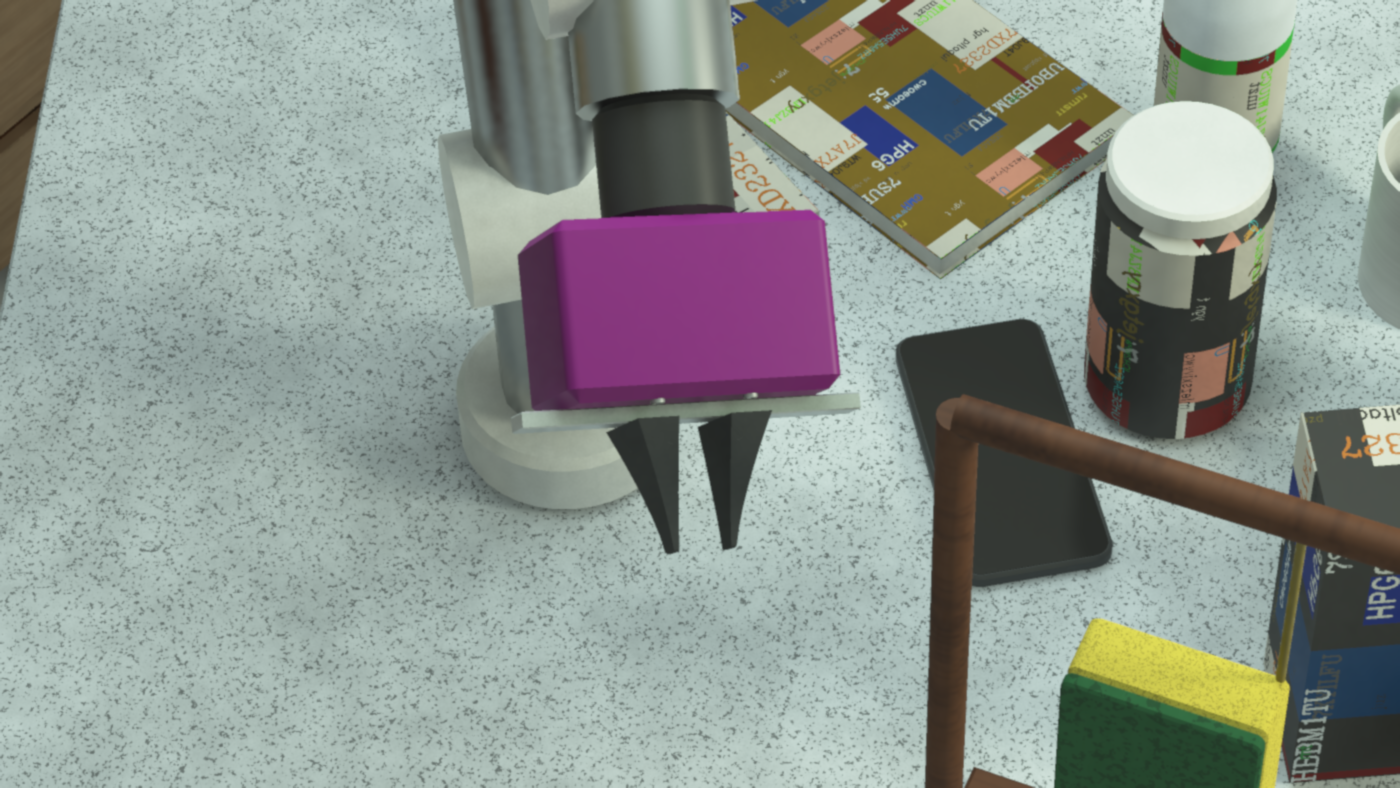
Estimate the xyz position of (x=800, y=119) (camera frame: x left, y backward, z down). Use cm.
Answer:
(-4.9, -179.4, -13.3)

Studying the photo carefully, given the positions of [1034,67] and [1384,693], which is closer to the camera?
[1384,693]

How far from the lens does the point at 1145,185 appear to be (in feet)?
5.169

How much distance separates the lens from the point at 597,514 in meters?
1.660

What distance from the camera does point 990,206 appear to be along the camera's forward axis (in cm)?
175.3

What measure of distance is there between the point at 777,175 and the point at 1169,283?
22.8cm

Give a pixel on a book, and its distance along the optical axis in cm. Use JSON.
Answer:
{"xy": [918, 115], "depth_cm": 179.3}

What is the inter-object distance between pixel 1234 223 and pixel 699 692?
0.304m

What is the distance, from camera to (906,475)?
166.9 centimetres

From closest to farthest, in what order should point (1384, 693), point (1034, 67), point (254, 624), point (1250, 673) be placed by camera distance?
point (1250, 673)
point (1384, 693)
point (254, 624)
point (1034, 67)

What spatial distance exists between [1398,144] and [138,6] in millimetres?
637

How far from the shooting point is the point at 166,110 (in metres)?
1.831

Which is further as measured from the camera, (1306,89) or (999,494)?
(1306,89)

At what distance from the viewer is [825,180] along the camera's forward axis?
1.781m

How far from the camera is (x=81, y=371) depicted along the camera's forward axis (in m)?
1.723

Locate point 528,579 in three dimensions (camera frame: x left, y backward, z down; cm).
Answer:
(7.6, -163.8, 8.2)

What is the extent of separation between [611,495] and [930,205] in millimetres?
223

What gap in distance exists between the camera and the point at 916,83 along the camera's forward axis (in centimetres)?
180.7
